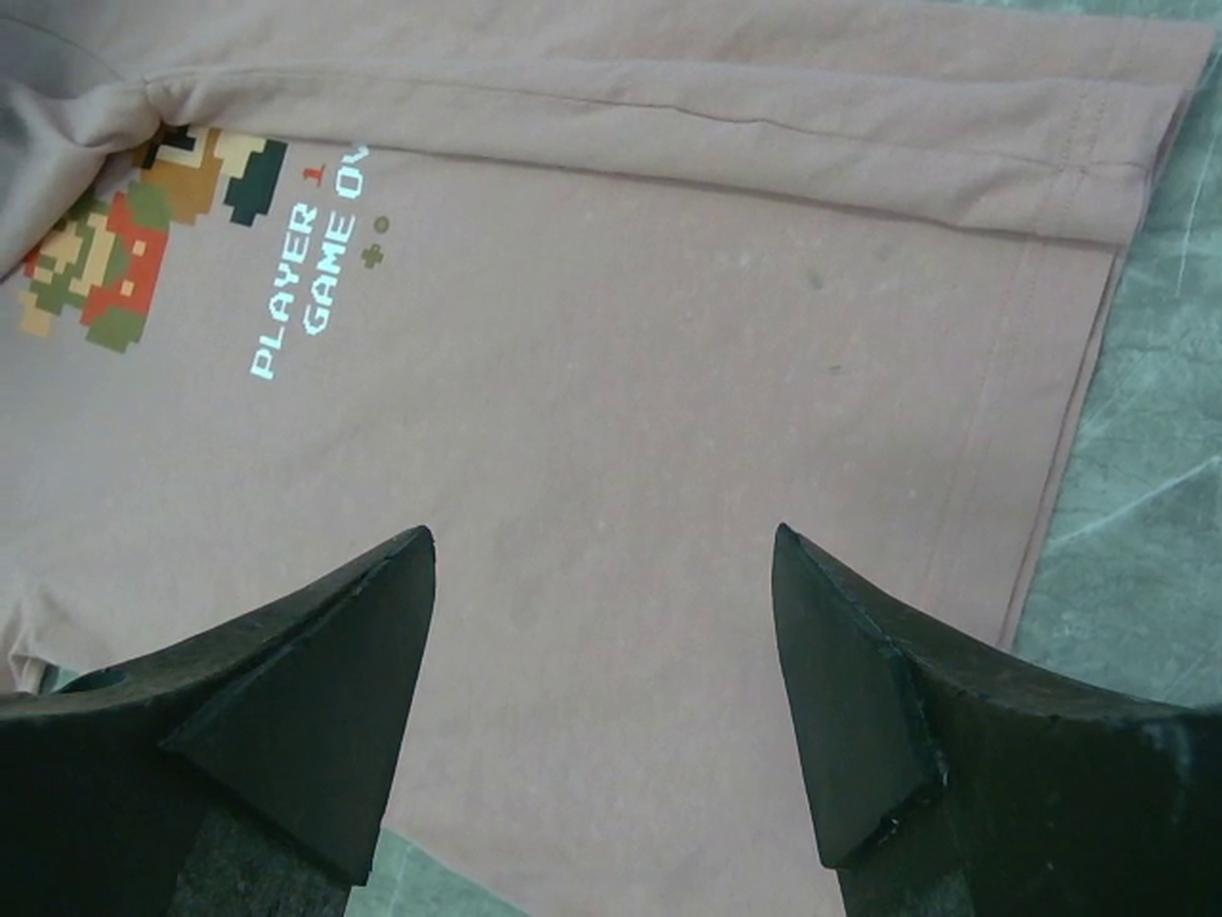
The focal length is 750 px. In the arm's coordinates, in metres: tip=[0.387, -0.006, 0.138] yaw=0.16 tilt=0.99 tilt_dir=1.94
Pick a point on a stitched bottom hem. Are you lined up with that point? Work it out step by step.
Stitched bottom hem: pixel (1060, 383)
Going straight down, the gripper lands at: (720, 535)
Offset right in the image ≈ 0.109 m
Offset up in the image ≈ 0.048 m
Image right, in the arm's axes = (cos(yaw), sin(yaw)) = (cos(0.16), sin(0.16)) = (0.987, 0.159)
Image up, in the arm's axes = (-sin(yaw), cos(yaw)) = (-0.159, 0.987)
Move = offset right · image right + offset up · image up = 0.109 · (0.987, 0.159) + 0.048 · (-0.159, 0.987) = (0.100, 0.065) m
New position = tip + move = (0.387, -0.006) + (0.100, 0.065) = (0.487, 0.059) m
Length of the move = √(0.100² + 0.065²) = 0.119 m
Lined up (within 0.02 m)? 0.119 ≥ 0.02, so no
